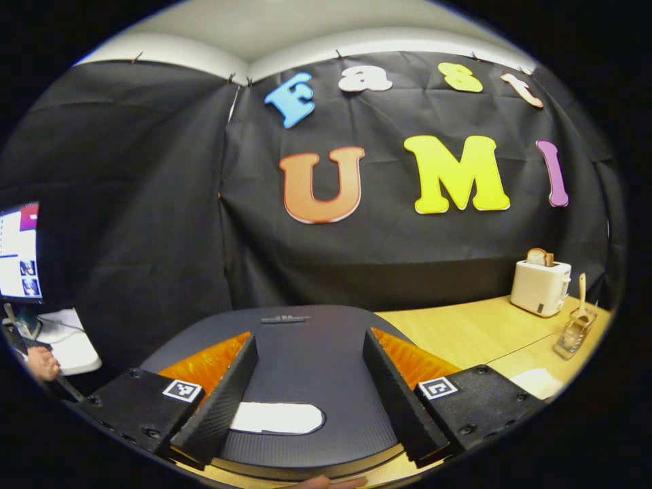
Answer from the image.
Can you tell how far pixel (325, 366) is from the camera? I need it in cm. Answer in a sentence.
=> The estimated depth of pixel (325, 366) from the camera is 12.4 cm.
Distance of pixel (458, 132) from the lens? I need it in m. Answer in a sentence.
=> The distance from the camera to pixel (458, 132) is 0.506 m.
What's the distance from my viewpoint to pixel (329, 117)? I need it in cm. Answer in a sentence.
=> In this image, the depth of pixel (329, 117) is roughly 67.5 cm.
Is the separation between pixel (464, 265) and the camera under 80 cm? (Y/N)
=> Y
